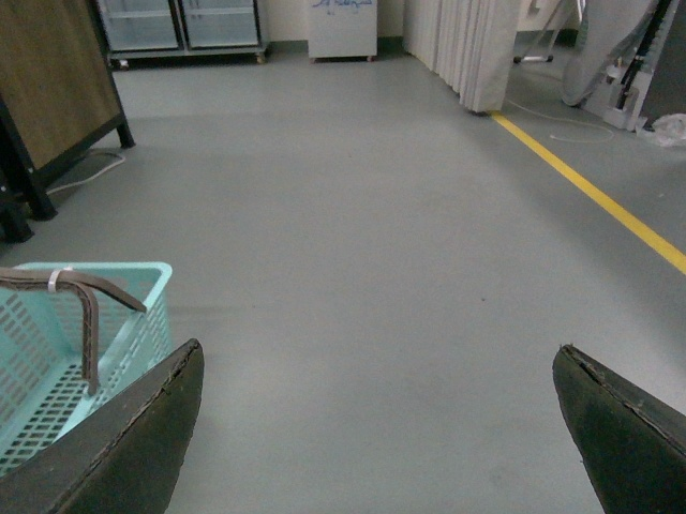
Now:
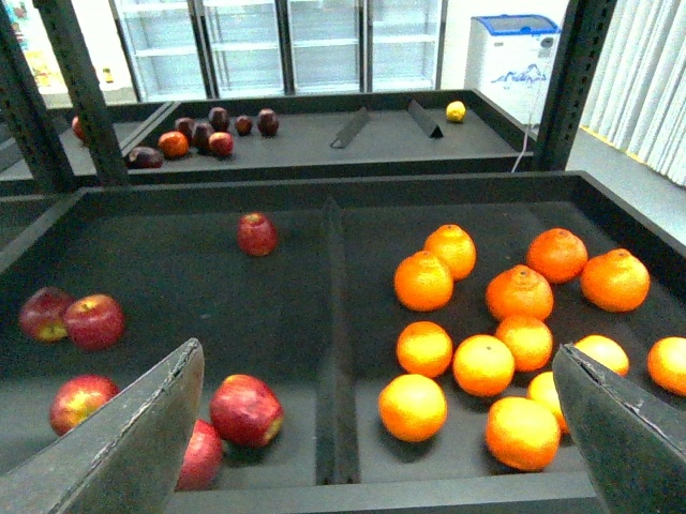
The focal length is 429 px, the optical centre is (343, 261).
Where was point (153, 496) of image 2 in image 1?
on the gripper
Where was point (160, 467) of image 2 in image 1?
on the gripper
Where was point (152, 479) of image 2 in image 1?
on the gripper
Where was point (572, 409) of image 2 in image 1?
on the gripper
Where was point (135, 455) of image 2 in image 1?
on the gripper
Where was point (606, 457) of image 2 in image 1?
on the gripper
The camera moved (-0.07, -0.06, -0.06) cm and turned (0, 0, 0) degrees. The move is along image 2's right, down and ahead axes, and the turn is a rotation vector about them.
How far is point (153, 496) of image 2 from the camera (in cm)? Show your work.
In image 1: it moves with the camera, so can't triangulate
Depth by eye ≈ 7.9 cm
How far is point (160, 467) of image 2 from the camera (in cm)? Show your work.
In image 1: it moves with the camera, so can't triangulate
Depth by eye ≈ 8.0 cm
